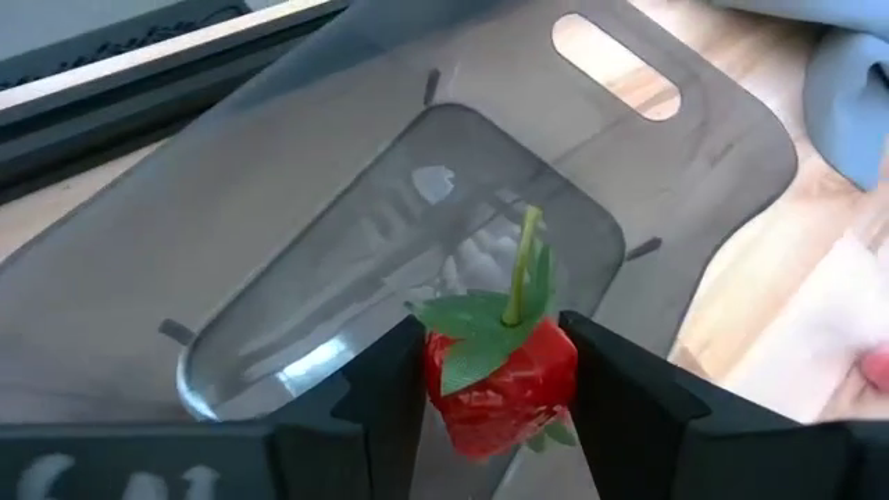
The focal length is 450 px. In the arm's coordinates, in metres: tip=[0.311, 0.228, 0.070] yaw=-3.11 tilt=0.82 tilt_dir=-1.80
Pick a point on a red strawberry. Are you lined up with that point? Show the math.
Red strawberry: at (504, 374)
Spot straight below the gripper: (490, 333)
Error right in the picture ≈ -0.004 m
Error up in the picture ≈ -0.013 m
Picture right, in the arm's axes = (cos(yaw), sin(yaw)) = (cos(-3.11), sin(-3.11)) = (-1.000, -0.032)
Picture up, in the arm's axes = (-sin(yaw), cos(yaw)) = (0.032, -1.000)
Move = error right × picture right + error up × picture up = -0.004 × (-1.000, -0.032) + (-0.013) × (0.032, -1.000) = (0.004, 0.013) m
Goal = tip + move = (0.311, 0.228) + (0.004, 0.013) = (0.315, 0.241) m
Length of the move = √(0.004² + 0.013²) = 0.014 m
Lined up (within 0.02 m)? 0.014 < 0.02, so yes
